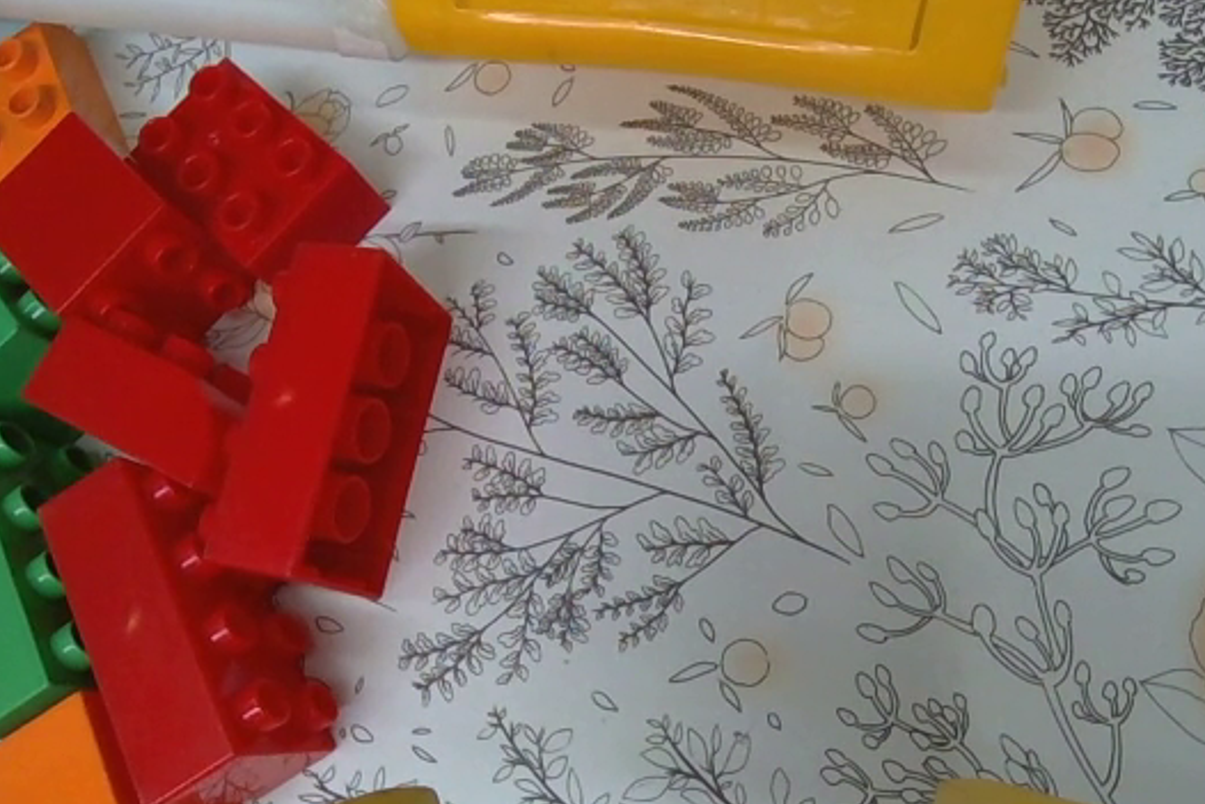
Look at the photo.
Operator: In a selfie-style mirrored version of this photo, is the small red lego at pixel (x=209, y=702) on the left side?
(a) no (b) yes
Robot: a
Operator: If the aim is to nudge the orange lego at pixel (x=8, y=97) so it ends up nearer the small red lego at pixel (x=209, y=702), should the gripper contact the orange lego at pixel (x=8, y=97) on its right or left side from the camera's perspective?
(a) right (b) left
Robot: b
Operator: Suppose someone pokes the orange lego at pixel (x=8, y=97) so it slides left in the picture; does it go toward the centre or away from the centre of the frame?
(a) toward the centre (b) away from the centre
Robot: b
